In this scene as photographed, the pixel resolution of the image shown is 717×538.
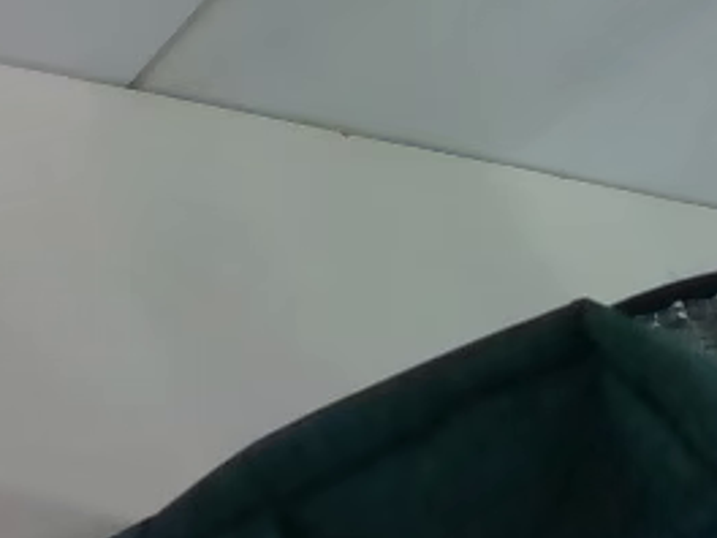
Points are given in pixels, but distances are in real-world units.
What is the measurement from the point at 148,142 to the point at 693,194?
315 mm

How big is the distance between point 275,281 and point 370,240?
0.191ft

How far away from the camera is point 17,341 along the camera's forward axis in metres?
0.393

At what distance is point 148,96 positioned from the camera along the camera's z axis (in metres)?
0.490

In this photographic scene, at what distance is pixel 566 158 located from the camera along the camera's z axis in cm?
63.6

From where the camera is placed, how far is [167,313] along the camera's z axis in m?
0.438

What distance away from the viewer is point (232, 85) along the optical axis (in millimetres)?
503

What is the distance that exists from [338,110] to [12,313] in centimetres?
17.3

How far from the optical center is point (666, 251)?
0.678 m

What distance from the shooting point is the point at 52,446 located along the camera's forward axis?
381mm

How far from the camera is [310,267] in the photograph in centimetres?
49.7

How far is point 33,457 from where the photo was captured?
37.5 cm

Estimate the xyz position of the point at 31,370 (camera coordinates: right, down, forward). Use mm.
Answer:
(-76, 24, 390)

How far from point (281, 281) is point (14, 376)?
113 mm

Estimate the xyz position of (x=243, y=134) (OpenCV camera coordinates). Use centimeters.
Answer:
(-3.6, -4.2, 51.4)

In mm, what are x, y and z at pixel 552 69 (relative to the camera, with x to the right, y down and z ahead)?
(68, -70, 574)

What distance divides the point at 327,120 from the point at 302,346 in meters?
0.103
